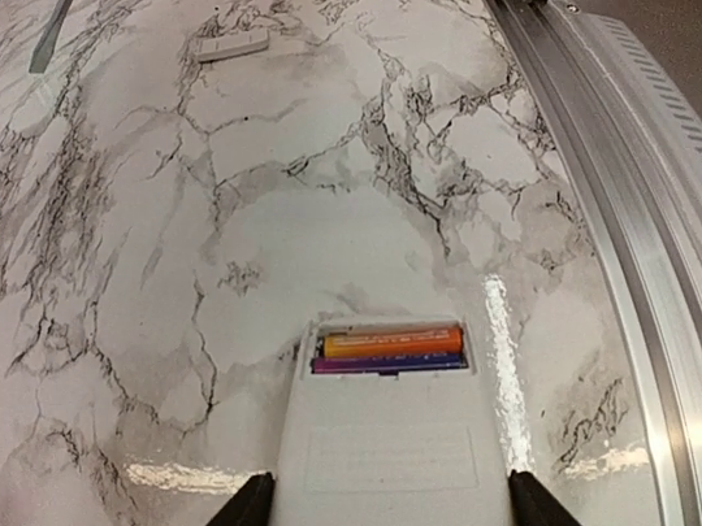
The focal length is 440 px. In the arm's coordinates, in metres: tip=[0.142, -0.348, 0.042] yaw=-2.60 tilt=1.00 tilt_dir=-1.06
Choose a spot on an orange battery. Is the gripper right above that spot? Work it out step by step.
Orange battery: pixel (432, 340)
Spot straight below the gripper: (391, 497)
Gap right in the picture ~ 0.013 m
Gap up in the picture ~ 0.047 m
Picture right, in the arm's axes = (cos(yaw), sin(yaw)) = (cos(-2.60), sin(-2.60)) = (-0.857, -0.516)
Picture up, in the arm's axes = (-sin(yaw), cos(yaw)) = (0.516, -0.857)
Move = gap right * picture right + gap up * picture up = 0.013 * (-0.857, -0.516) + 0.047 * (0.516, -0.857) = (0.013, -0.047) m
Target = tip + move = (0.142, -0.348) + (0.013, -0.047) = (0.155, -0.395) m
Length of the move = sqrt(0.013**2 + (-0.047)**2) = 0.049 m
Lined up (within 0.02 m)? 0.049 >= 0.02, so no
